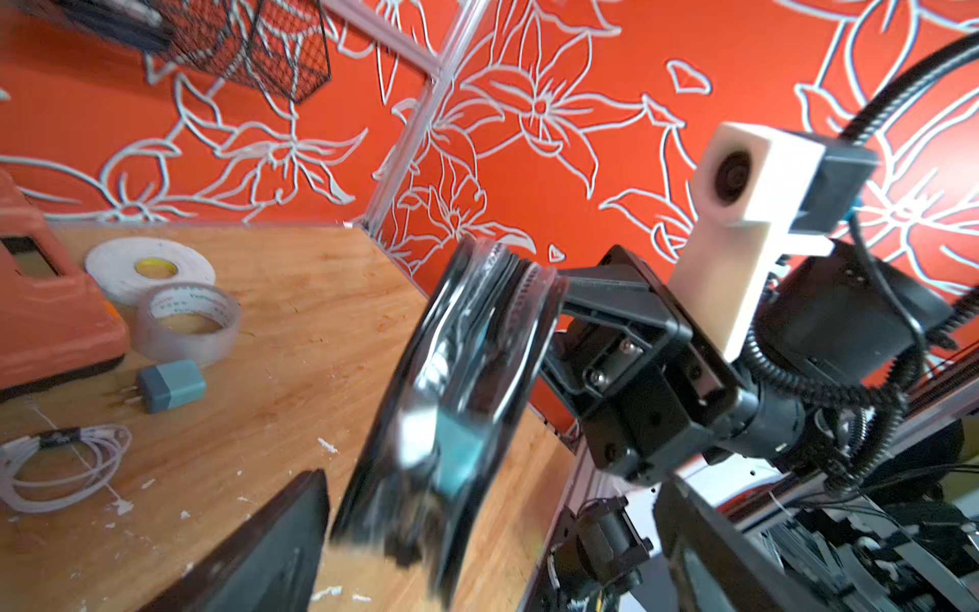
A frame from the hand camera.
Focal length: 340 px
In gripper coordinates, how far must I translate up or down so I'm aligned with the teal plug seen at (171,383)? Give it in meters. 0.147 metres down
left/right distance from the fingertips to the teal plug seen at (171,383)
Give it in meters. 0.335 metres to the left
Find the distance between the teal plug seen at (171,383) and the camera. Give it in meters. 0.354 metres
